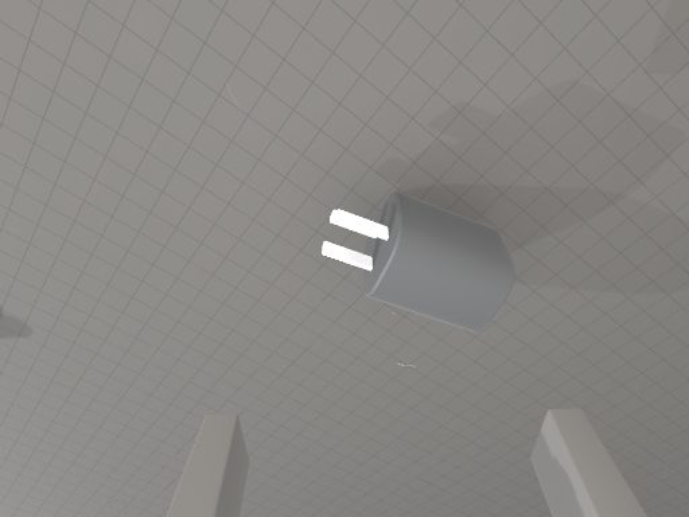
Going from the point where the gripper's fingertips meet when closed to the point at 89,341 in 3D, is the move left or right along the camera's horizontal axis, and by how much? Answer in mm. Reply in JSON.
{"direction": "left", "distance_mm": 130}

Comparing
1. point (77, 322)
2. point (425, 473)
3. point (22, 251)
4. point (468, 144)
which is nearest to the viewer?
point (468, 144)

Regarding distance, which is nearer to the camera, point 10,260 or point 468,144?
point 468,144

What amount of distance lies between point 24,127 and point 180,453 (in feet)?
0.61

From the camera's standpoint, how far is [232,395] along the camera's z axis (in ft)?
0.73

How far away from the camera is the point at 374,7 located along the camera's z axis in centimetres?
12.9

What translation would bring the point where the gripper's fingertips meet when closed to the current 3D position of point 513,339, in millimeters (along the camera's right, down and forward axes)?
(63, -9, 84)

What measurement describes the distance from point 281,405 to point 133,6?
0.592 ft

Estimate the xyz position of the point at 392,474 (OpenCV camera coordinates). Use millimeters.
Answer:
(28, 125, 258)

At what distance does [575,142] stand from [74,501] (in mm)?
345

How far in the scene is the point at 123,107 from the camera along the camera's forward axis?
0.15 meters

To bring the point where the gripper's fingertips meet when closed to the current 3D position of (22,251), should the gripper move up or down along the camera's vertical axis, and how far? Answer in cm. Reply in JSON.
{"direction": "up", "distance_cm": 4.9}

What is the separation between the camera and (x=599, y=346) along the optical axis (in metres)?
0.20

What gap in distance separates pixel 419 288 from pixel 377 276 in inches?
0.52

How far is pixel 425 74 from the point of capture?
138 millimetres

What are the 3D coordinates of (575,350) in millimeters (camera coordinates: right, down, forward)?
(104, 42, 200)

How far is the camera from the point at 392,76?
0.456 feet

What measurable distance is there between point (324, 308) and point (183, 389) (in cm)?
9.0

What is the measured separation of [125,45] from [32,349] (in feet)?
0.50

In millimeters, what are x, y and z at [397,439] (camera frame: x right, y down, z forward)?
(29, 98, 240)

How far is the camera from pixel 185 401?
228 millimetres

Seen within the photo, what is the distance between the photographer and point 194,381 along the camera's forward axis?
219mm

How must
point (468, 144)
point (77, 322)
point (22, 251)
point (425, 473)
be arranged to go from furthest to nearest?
point (425, 473) > point (77, 322) > point (22, 251) > point (468, 144)

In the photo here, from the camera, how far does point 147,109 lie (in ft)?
0.48

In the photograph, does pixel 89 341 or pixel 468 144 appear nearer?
pixel 468 144

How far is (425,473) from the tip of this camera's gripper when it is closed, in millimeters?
166

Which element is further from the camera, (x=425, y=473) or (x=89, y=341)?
(x=425, y=473)
